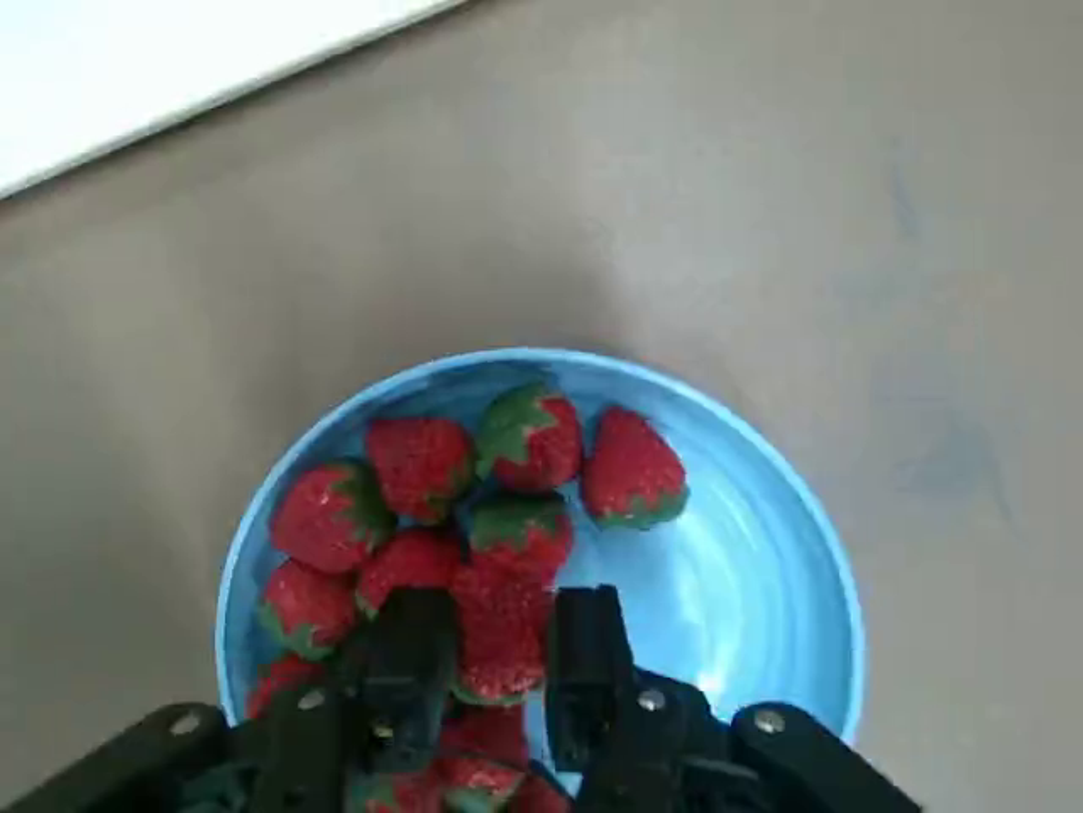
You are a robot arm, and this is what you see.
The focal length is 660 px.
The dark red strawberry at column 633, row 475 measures 2.9 cm across.
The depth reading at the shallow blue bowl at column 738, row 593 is 21.1 cm.
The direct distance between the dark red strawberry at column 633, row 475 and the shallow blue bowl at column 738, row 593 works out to 6.4 cm.
